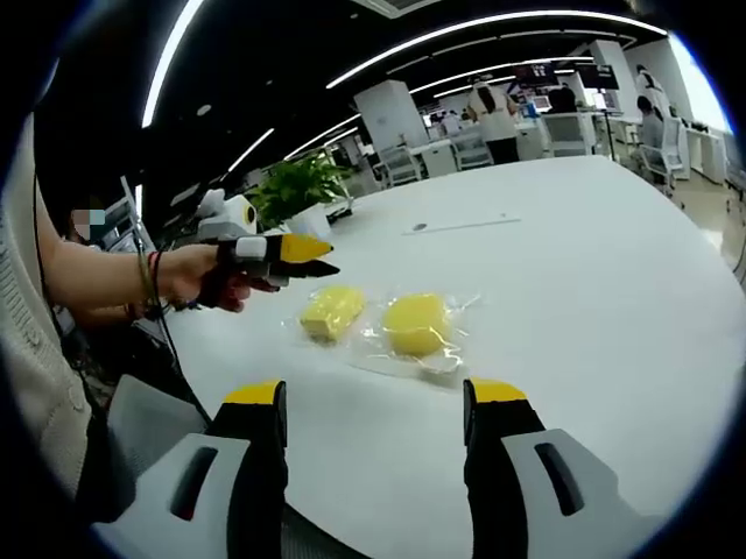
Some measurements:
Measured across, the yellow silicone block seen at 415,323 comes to 70 mm.
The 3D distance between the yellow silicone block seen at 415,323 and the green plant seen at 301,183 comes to 694 mm.
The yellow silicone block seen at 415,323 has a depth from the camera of 267 mm.
